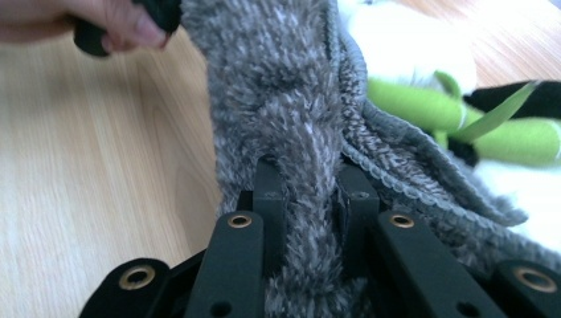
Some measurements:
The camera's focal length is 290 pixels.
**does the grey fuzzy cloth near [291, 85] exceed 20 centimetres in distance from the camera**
No.

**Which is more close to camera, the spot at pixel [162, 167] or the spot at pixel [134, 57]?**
The spot at pixel [162, 167].

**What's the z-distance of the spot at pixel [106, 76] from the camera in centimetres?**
~23.9 centimetres.

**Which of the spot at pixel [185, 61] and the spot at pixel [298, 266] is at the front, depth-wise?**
The spot at pixel [298, 266].

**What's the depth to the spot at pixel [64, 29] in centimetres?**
~17.4 centimetres.

